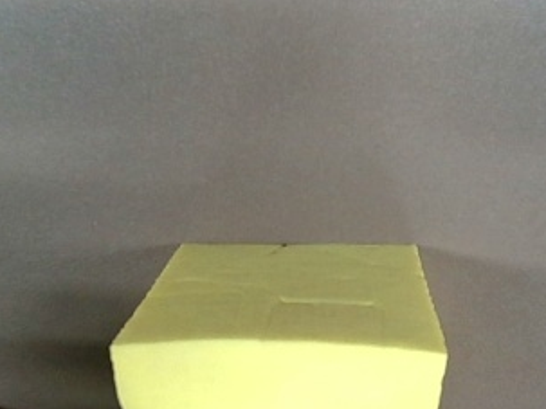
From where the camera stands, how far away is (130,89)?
176 mm

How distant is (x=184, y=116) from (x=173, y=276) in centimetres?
4.1

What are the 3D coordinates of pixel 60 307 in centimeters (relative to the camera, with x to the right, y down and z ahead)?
(-5.8, 2.8, 19.6)

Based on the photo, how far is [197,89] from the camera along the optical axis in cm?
17.4

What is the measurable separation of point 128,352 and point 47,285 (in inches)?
2.87

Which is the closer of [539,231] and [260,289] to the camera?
[260,289]

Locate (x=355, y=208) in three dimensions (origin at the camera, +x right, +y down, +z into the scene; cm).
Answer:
(2.1, 0.1, 17.8)

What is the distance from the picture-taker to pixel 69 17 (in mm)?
174

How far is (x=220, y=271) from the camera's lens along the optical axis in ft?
0.540

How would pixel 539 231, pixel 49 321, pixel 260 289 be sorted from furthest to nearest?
pixel 49 321 → pixel 539 231 → pixel 260 289

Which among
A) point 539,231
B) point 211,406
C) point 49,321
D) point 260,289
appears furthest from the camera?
point 49,321

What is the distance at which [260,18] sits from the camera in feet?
0.550

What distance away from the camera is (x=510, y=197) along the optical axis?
173 mm

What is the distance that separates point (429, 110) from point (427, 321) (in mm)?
57

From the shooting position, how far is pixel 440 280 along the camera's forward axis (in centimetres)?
18.1

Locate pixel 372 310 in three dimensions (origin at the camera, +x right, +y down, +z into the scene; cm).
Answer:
(2.0, 2.2, 14.1)

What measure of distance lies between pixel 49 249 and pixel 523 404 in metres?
0.136

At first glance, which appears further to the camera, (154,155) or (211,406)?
(154,155)

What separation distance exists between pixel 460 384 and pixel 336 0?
108 mm

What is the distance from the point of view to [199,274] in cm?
16.3

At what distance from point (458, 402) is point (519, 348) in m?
0.023

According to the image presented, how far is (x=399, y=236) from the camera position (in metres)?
0.179

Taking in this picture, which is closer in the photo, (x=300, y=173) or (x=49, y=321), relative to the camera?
(x=300, y=173)
